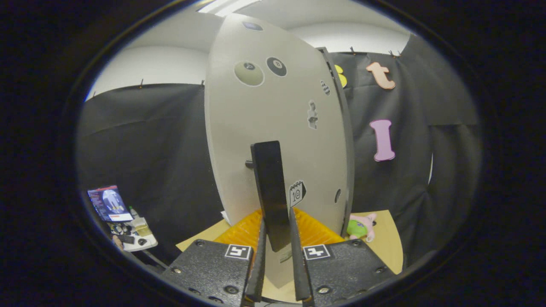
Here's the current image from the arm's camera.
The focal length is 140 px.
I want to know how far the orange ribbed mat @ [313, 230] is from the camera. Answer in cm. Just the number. 9.7
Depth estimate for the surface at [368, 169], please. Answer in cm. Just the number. 78.7
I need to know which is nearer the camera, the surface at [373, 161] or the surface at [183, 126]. surface at [373, 161]
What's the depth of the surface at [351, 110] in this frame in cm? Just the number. 78.1
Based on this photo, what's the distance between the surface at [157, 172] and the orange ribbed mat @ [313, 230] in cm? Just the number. 112.5
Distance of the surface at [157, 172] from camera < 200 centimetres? Yes
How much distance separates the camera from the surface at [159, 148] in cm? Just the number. 76.2
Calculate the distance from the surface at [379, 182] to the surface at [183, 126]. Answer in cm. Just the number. 154.8
